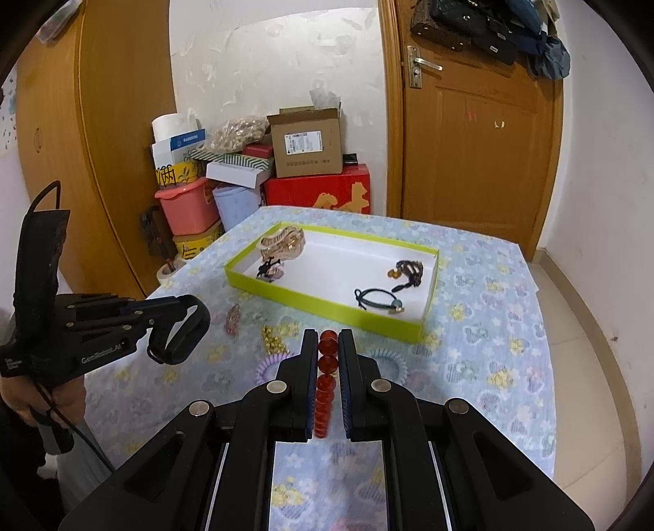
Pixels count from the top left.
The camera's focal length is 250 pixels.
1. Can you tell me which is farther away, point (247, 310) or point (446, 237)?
Point (446, 237) is farther.
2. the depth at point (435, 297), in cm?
Depth: 30.8 centimetres.
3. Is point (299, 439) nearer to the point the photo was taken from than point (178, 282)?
yes
